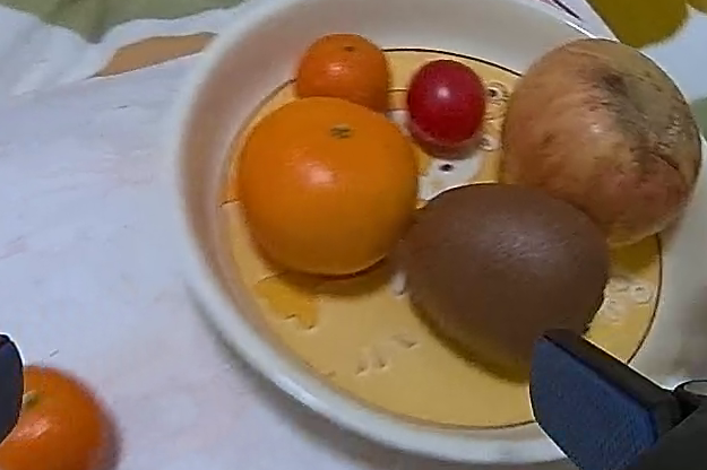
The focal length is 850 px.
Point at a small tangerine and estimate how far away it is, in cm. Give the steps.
Location: (344, 71)
Edge pixels: (298, 61), (389, 77)
Size in pixels = sqrt((389 - 298)**2 + (77 - 61)**2) = 92 px
True size ~ 3.3 cm
Depth = focal length * true size / size in pixels = 850 * 3.3 / 92 = 30.5 cm
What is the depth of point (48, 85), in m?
0.568
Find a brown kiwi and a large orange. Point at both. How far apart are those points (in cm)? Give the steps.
Brown kiwi: at (508, 269), depth ~ 23.7 cm
Large orange: at (327, 184), depth ~ 25.0 cm
Offset in the image plane ~ 5.7 cm
Depth offset = 25.0 - 23.7 = 1.3 cm
Distance = sqrt(offset in the image plane**2 + depth offset**2) = sqrt(5.7**2 + 1.3**2) = 5.8 cm
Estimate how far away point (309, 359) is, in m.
0.255
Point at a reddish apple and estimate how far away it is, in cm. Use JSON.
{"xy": [604, 139], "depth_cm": 24.7}
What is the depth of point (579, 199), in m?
0.249
